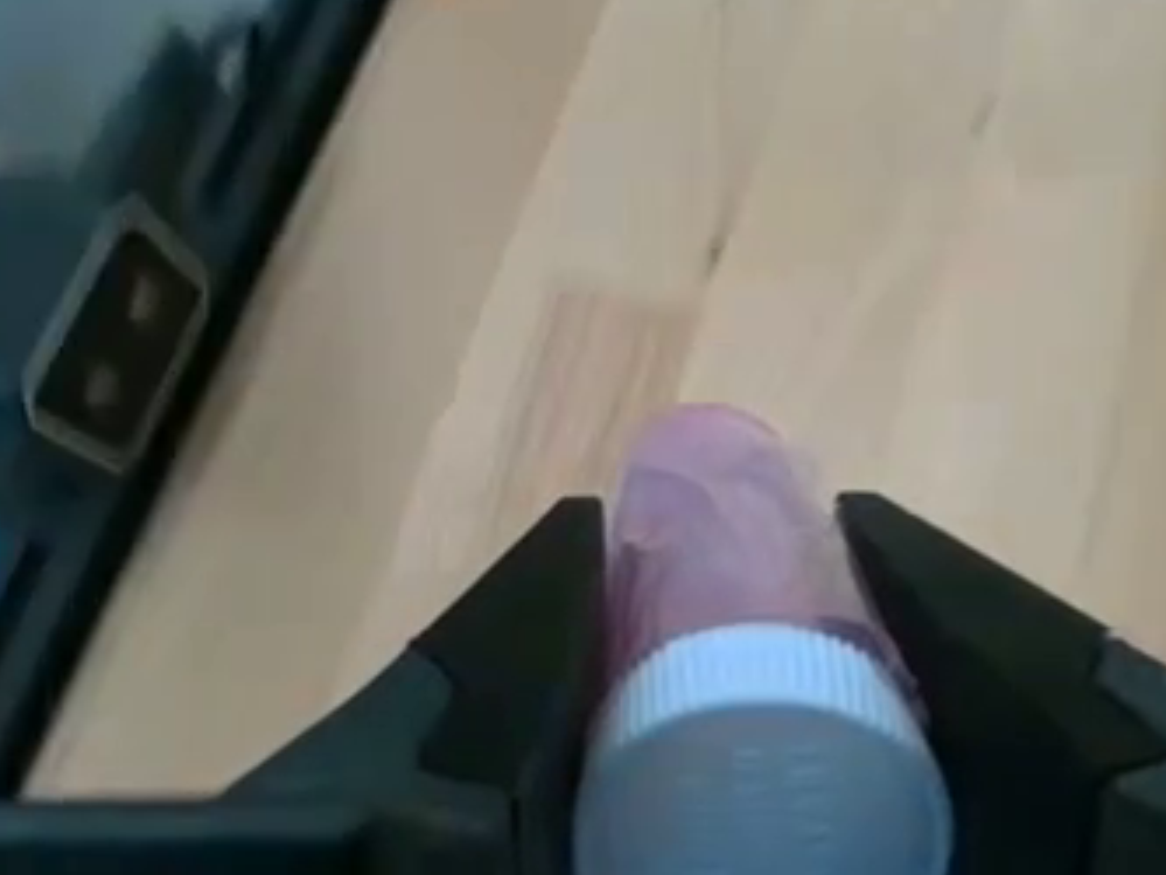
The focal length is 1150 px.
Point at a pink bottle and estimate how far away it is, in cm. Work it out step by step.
Pixel: (758, 799)
Edge pixels: (608, 692), (911, 713)
Apparent size = √((911 - 608)² + (713 - 692)²) = 304 px
Physical size ≈ 2.0 cm
Depth = focal length × physical size / apparent size = 1150 × 2.0 / 304 = 7.6 cm
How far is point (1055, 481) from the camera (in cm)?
25.2
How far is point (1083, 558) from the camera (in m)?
0.246
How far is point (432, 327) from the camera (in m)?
0.258
